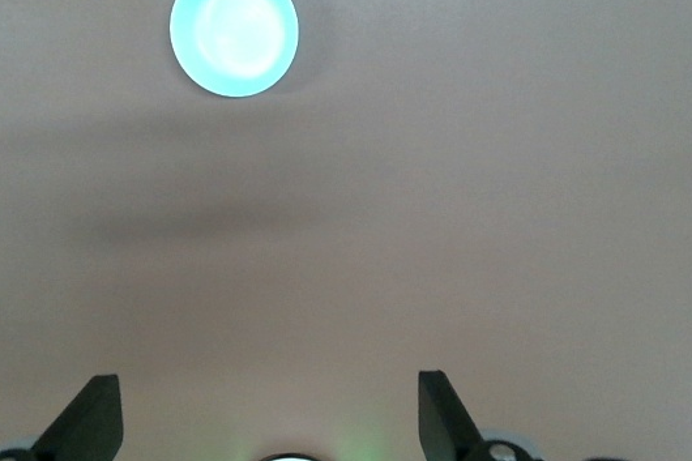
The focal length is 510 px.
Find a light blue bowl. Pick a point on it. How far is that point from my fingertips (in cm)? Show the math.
Where the fingertips would meet: pixel (270, 380), depth ≈ 16.4 cm
Light blue bowl: pixel (235, 17), depth ≈ 49.5 cm
Ahead = object depth − fingertip depth = 49.5 − 16.4 = 33.1 cm
Right of the fingertips ≈ -5.6 cm
Down from the fingertips ≈ -23.5 cm
Straight-line distance = √(ahead² + right² + down²) = √(33.1² + (-5.6)² + (-23.5)²) = 41.0 cm
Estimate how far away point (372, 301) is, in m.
0.595
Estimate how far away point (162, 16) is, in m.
0.504
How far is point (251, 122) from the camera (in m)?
0.534
